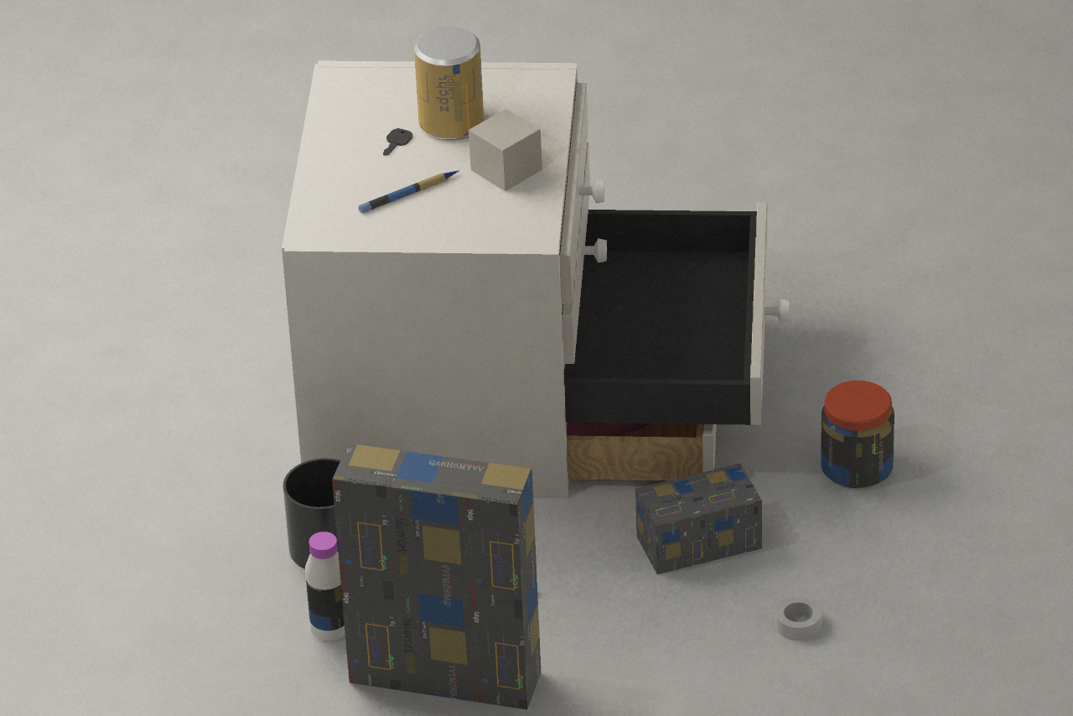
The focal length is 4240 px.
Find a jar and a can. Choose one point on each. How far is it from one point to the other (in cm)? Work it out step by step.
Jar: at (857, 434), depth ~ 477.3 cm
Can: at (448, 82), depth ~ 472.9 cm
Gap in the image plane ~ 60.4 cm
Depth gap = 477.3 - 472.9 = 4.4 cm
Total distance = sqrt(gap in the image plane**2 + depth gap**2) = sqrt(60.4**2 + 4.4**2) = 60.6 cm
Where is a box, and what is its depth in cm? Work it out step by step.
Pixel: (698, 518)
Opposite edges: (636, 533), (761, 503)
Apparent span = sqrt((761 - 636)**2 + (533 - 503)**2) = 129 px
Physical span ~ 14.5 cm
Distance = focal length * physical span / apparent span = 4240 * 14.5 / 129 = 476.6 cm
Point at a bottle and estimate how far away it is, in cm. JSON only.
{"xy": [324, 588], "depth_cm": 461.1}
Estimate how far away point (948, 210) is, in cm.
523.0
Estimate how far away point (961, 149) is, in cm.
532.6
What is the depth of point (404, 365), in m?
4.724
